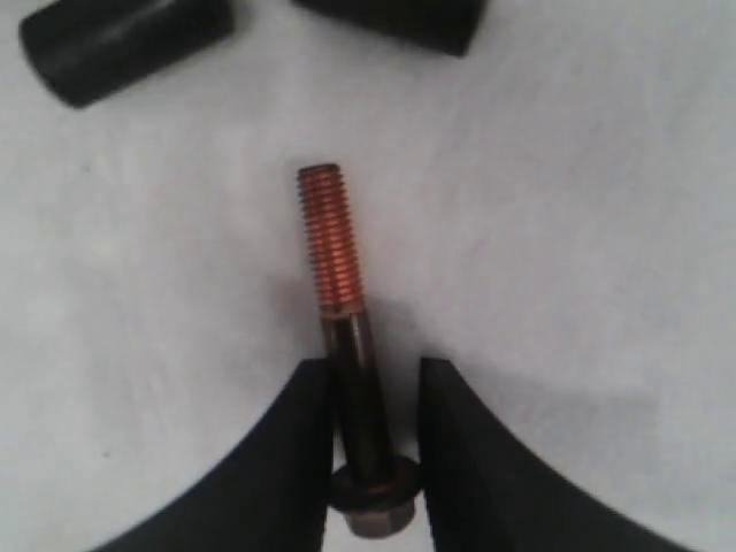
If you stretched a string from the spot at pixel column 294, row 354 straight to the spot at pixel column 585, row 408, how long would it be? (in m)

0.062 meters

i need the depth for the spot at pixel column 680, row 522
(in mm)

122 millimeters

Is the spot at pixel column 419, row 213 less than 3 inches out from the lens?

no

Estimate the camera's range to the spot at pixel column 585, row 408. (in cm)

11.9 centimeters

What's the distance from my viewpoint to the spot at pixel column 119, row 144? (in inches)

4.6 inches

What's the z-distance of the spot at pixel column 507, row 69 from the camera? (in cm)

11.1 centimeters

